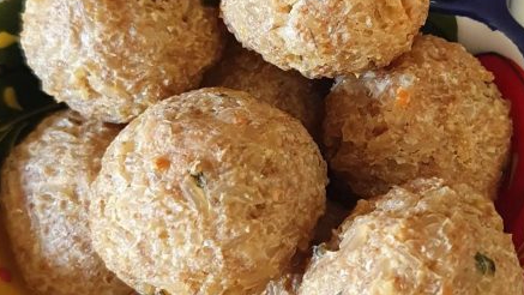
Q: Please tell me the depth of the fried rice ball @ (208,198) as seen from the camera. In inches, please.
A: 9.4 in
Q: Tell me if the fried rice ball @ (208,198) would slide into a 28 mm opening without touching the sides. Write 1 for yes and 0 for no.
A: 0
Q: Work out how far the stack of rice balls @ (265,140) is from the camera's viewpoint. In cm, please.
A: 24.4 cm
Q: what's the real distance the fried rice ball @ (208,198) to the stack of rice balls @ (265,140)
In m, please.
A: 0.015 m
